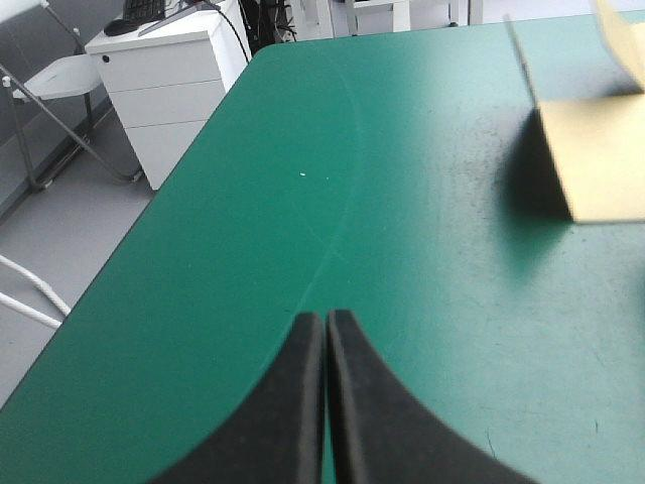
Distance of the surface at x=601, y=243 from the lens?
about 0.353 meters
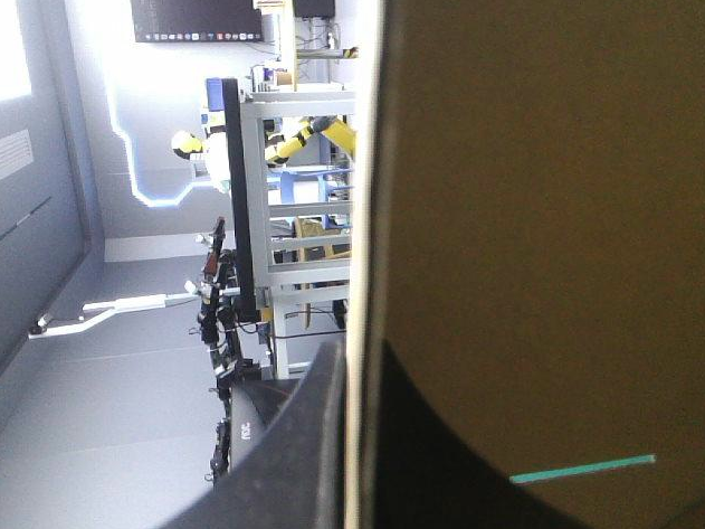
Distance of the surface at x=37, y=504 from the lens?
about 3.258 meters
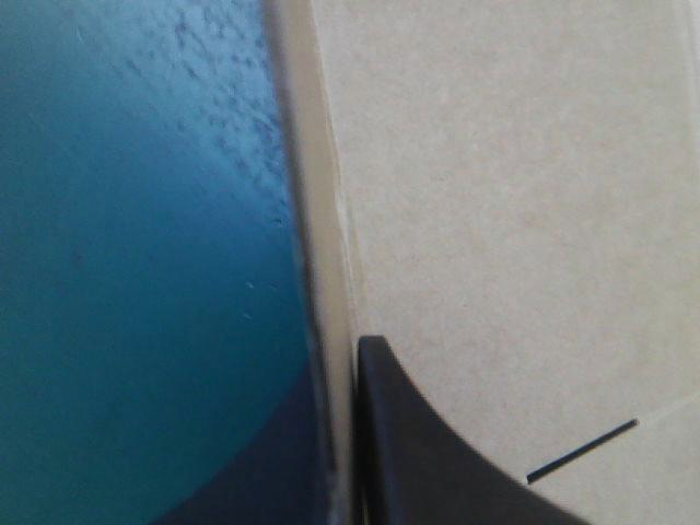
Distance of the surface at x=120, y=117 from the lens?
about 0.249 meters
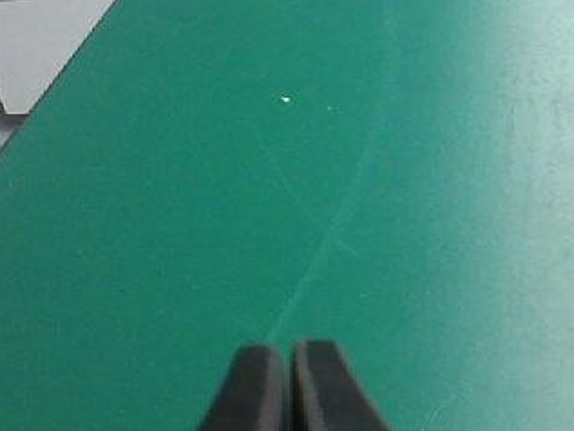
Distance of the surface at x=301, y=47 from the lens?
about 0.515 meters
